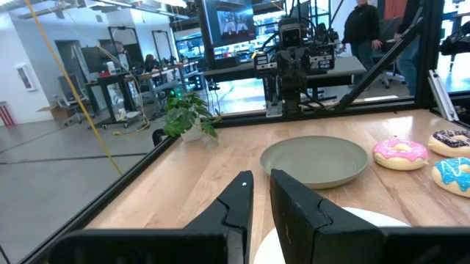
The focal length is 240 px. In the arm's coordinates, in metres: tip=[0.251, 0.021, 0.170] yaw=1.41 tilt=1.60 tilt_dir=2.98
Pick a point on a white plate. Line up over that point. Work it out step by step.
White plate: pixel (379, 218)
Spot straight below the gripper: below the picture
Gap right in the picture: about 0.143 m
Gap up in the picture: about 0.148 m
Picture right, in the arm's axes = (cos(yaw), sin(yaw)) = (cos(1.41), sin(1.41)) = (0.160, 0.987)
Picture up, in the arm's axes = (-sin(yaw), cos(yaw)) = (-0.987, 0.160)
Move = gap right * picture right + gap up * picture up = 0.143 * (0.160, 0.987) + 0.148 * (-0.987, 0.160) = (-0.123, 0.165) m
Goal = tip + move = (0.251, 0.021) + (-0.123, 0.165) = (0.128, 0.186) m
Distance to move = sqrt((-0.123)^2 + 0.165^2) = 0.206 m
Lined up before moving (within 0.02 m)? 0.206 >= 0.02, so no
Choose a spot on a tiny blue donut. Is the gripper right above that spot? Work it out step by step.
Tiny blue donut: pixel (451, 169)
Spot straight below the gripper: below the picture
Gap right in the picture: about 0.283 m
Gap up in the picture: about 0.213 m
Picture right, in the arm's axes = (cos(yaw), sin(yaw)) = (cos(1.41), sin(1.41)) = (0.160, 0.987)
Picture up, in the arm's axes = (-sin(yaw), cos(yaw)) = (-0.987, 0.160)
Move = gap right * picture right + gap up * picture up = 0.283 * (0.160, 0.987) + 0.213 * (-0.987, 0.160) = (-0.165, 0.313) m
Goal = tip + move = (0.251, 0.021) + (-0.165, 0.313) = (0.086, 0.334) m
Distance to move = sqrt((-0.165)^2 + 0.313^2) = 0.354 m
Lined up (within 0.02 m)? 0.354 >= 0.02, so no
